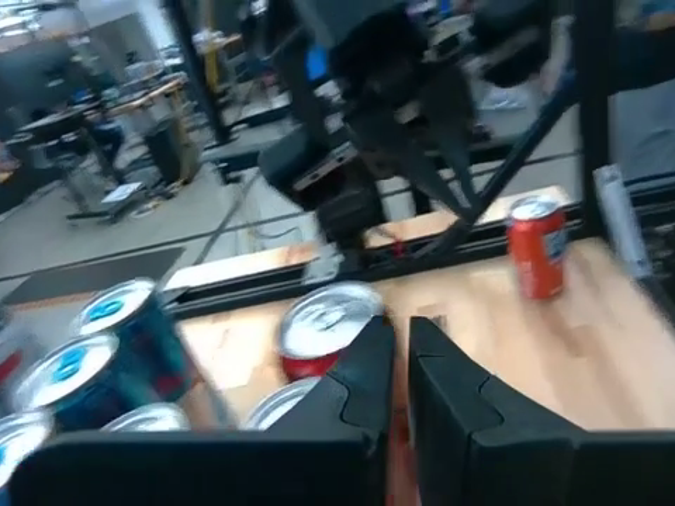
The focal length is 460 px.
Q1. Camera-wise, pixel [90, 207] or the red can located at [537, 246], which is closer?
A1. The red can located at [537, 246]

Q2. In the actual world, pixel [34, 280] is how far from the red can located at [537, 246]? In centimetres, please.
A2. 382.8 cm

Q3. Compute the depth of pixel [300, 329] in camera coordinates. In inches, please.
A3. 9.0 in

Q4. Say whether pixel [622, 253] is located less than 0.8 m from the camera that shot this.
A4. Yes

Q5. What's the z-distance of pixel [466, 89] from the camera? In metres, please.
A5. 0.247 m

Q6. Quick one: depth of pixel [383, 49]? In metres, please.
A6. 0.247 m

